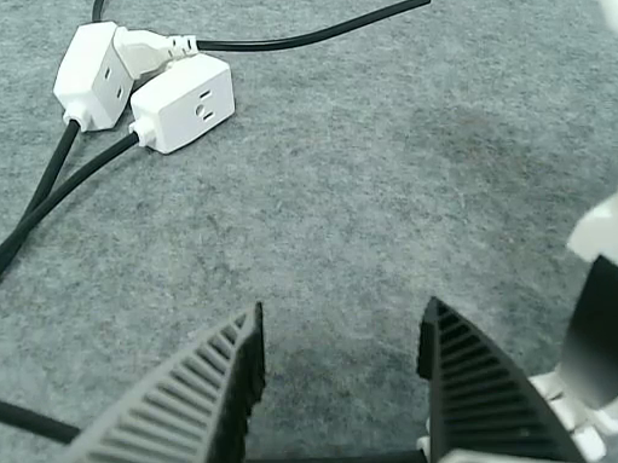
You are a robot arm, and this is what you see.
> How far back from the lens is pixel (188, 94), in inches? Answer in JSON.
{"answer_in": 9.8}
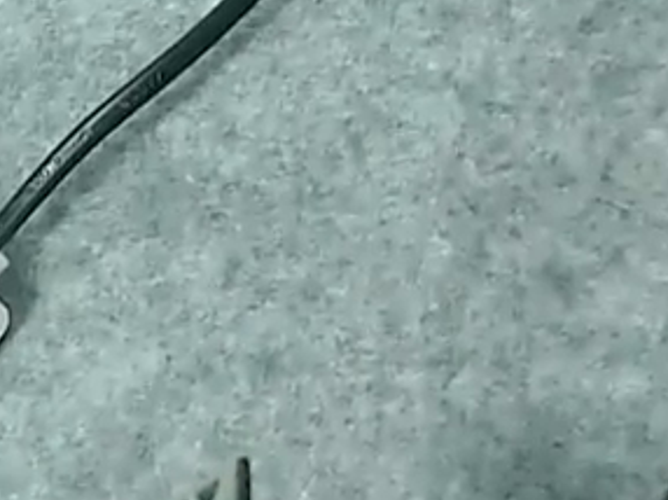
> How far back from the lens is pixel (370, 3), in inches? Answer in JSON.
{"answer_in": 8.4}
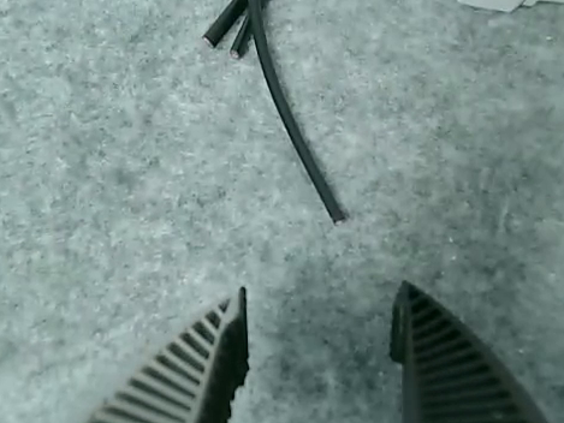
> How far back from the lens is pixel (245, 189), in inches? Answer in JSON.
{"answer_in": 6.5}
